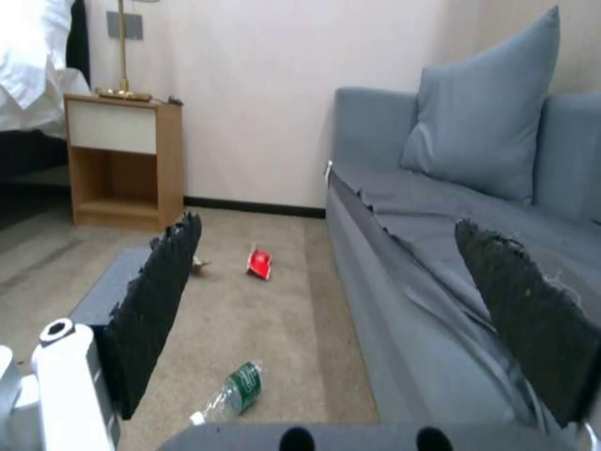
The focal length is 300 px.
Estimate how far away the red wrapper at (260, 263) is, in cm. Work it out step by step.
Actual span ≈ 9.3 cm
Edge pixels: (248, 259), (271, 267)
Span in pixels = √((271 - 248)² + (267 - 259)²) = 24 px
Distance from the camera = focal length · actual span / span in pixels = 300 · 9.3 / 24 = 116.2 cm
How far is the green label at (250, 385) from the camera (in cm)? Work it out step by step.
Actual span ≈ 5.0 cm
Edge pixels: (238, 389), (260, 382)
Span in pixels = √((260 - 238)² + (389 - 382)²) = 23 px
Distance from the camera = focal length · actual span / span in pixels = 300 · 5.0 / 23 = 65.2 cm
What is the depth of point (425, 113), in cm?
149.8
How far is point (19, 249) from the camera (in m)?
1.146
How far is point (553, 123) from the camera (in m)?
1.008
